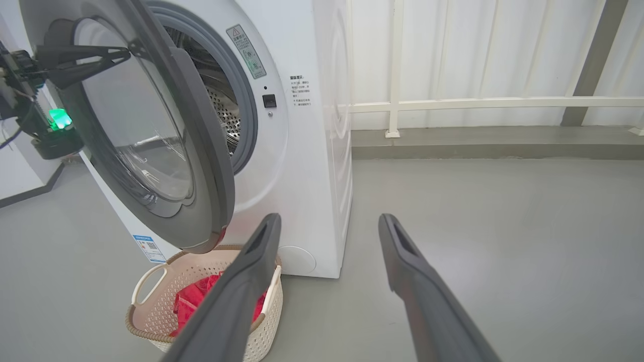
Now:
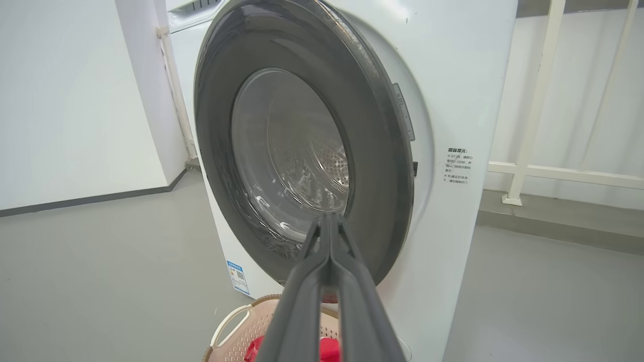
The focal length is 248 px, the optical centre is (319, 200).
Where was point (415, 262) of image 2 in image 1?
[295, 181]
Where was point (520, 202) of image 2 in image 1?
[398, 134]
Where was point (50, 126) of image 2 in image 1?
out of view
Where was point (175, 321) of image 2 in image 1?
[93, 308]
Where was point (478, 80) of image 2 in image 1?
[295, 15]
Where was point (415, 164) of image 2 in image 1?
[272, 96]
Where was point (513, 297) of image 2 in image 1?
[395, 206]
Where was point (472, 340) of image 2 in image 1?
[366, 242]
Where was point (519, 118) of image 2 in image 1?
[387, 61]
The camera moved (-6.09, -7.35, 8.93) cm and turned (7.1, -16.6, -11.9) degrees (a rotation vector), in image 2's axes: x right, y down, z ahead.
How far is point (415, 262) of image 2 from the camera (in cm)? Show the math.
Match in image 1: (295, 181)
Lens distortion: small
Without the rotation = (295, 181) rotated by (-7.1, 16.6, 11.9) degrees = (368, 215)
Parallax in x = 368 - 415 = -47 px
Pixels from centre = 368 - 319 = 49 px
Depth = (focal length · move right - pixels from centre · move ahead) / parallax = (248 · (-6.09) - 49 · 8.93) / (-47) = (-1510.32 - 437.57) / (-47) = -1947.89 / (-47) = 41.4 cm
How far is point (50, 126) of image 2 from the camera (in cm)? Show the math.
Match in image 1: out of view, so can't triangulate
Depth by eye ≈ 160.9 cm
